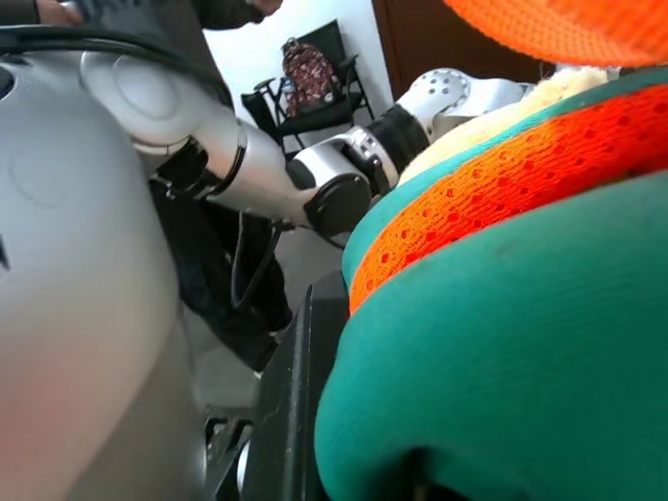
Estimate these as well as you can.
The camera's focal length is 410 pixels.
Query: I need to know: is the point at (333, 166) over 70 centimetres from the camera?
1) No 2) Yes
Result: 1
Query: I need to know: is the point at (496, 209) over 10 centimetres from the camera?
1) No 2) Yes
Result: 1
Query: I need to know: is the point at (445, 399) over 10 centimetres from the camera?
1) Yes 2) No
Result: 2
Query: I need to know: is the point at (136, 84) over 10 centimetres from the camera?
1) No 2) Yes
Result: 2
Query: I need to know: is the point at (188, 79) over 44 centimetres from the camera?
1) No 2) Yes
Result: 1
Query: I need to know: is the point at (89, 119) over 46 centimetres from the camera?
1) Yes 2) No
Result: 2
